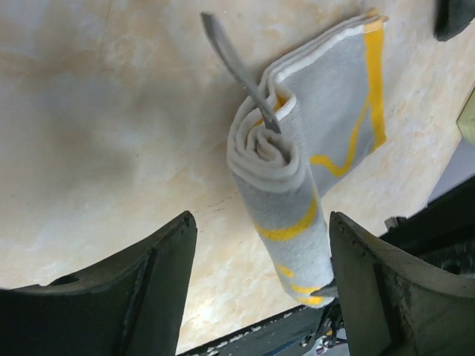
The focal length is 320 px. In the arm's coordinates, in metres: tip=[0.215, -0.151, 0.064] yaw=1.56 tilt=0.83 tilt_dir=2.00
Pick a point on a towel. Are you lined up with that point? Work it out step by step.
Towel: at (320, 89)
Spot straight below the gripper: (240, 205)
Gap right in the image ≈ 0.100 m
Gap up in the image ≈ 0.031 m
Image right, in the arm's axes = (cos(yaw), sin(yaw)) = (cos(1.56), sin(1.56)) = (0.011, 1.000)
Image up, in the arm's axes = (-sin(yaw), cos(yaw)) = (-1.000, 0.011)
Move = gap right * image right + gap up * image up = 0.100 * (0.011, 1.000) + 0.031 * (-1.000, 0.011) = (-0.030, 0.100) m
Goal = tip + move = (0.215, -0.151) + (-0.030, 0.100) = (0.185, -0.051) m
Distance to move = sqrt((-0.030)^2 + 0.100^2) = 0.104 m
Lined up (within 0.02 m)? 0.104 >= 0.02, so no
